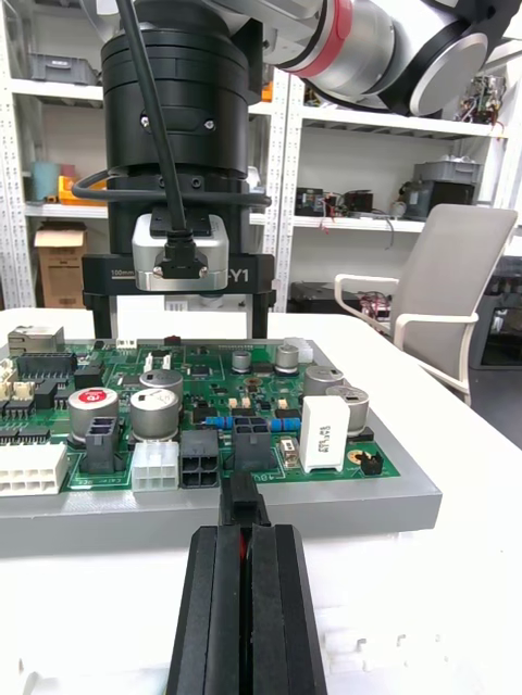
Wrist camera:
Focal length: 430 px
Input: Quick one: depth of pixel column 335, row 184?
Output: Around 2.8 meters
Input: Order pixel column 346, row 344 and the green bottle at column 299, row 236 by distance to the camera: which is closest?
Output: No green bottle in view, so I can't say.
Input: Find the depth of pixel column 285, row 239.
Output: Around 2.3 meters
